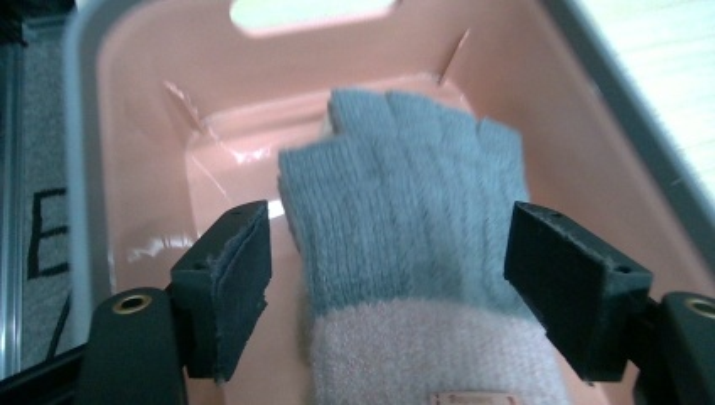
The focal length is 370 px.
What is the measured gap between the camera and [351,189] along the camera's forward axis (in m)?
0.176

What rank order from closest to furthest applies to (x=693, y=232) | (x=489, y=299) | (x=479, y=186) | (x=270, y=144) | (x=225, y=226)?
(x=225, y=226), (x=693, y=232), (x=489, y=299), (x=479, y=186), (x=270, y=144)

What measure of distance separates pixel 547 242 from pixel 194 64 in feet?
0.592

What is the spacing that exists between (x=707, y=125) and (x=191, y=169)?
33.5 centimetres

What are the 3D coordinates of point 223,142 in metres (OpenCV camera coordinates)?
(-0.078, -0.035, 0.216)

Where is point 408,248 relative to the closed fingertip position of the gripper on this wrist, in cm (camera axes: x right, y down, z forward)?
(1.4, 1.5, 5.7)

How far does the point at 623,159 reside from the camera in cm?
14.8

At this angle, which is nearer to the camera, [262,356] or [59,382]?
[59,382]

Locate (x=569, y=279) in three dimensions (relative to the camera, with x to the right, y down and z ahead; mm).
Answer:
(45, 16, 76)

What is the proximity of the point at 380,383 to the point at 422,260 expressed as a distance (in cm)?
5.5

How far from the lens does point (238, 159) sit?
21.3cm

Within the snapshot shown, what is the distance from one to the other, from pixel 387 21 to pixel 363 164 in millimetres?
78

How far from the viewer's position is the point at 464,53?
0.708 feet

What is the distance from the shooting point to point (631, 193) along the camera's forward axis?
14.8cm

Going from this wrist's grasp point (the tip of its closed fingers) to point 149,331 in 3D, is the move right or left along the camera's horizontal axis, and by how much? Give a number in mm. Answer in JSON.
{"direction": "left", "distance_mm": 42}

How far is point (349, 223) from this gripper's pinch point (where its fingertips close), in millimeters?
59

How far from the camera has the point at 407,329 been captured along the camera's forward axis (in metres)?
0.158

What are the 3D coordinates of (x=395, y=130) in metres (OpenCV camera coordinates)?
(0.021, -0.037, 0.191)

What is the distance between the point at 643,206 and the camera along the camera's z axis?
14.5 centimetres

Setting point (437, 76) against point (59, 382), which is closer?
point (59, 382)

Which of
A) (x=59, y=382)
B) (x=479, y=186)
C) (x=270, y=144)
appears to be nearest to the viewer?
(x=59, y=382)

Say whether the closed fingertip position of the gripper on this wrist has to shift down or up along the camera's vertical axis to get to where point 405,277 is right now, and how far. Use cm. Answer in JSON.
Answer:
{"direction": "down", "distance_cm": 2.8}

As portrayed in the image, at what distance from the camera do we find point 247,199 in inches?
8.09

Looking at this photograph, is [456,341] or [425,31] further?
[425,31]

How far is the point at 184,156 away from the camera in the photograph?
210mm

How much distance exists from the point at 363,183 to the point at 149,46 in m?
0.118
